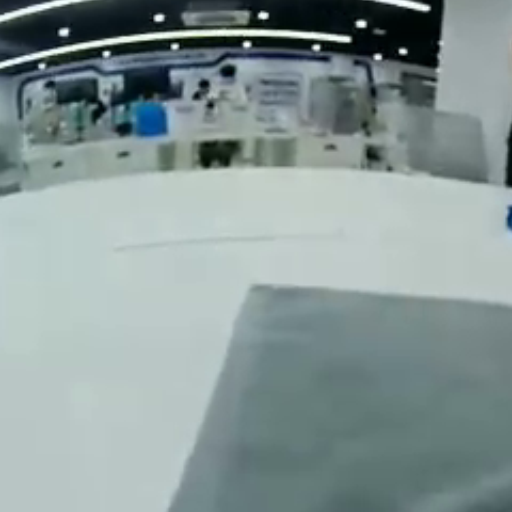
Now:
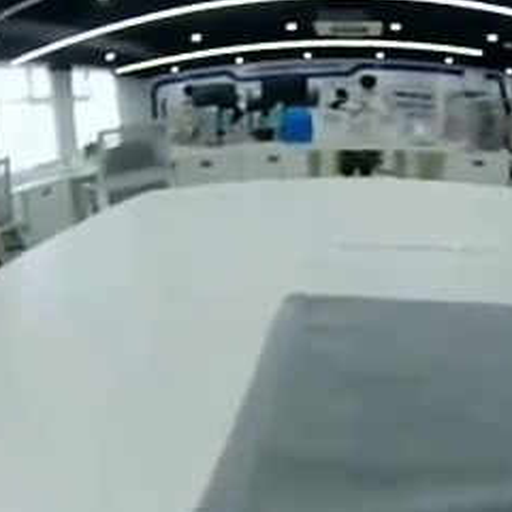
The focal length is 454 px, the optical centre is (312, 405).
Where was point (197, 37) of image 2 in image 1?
[65, 31]
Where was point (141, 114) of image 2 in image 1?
[7, 113]
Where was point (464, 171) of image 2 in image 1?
[316, 156]
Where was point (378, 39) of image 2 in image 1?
[246, 28]
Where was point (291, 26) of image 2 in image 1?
[159, 17]
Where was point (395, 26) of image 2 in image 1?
[263, 15]
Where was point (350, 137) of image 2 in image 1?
[207, 128]
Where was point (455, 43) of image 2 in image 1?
[324, 30]
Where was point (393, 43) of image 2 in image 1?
[261, 32]
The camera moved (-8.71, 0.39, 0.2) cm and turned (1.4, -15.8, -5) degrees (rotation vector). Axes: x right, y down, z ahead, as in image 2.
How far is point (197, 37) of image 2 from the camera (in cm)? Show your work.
Same point in image 1: (65, 31)
Lens distortion: too large to triangulate
Estimated depth ≈ 435.7 cm
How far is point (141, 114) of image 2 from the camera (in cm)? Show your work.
Same point in image 1: (7, 113)
Lens distortion: too large to triangulate
Estimated depth ≈ 521.7 cm
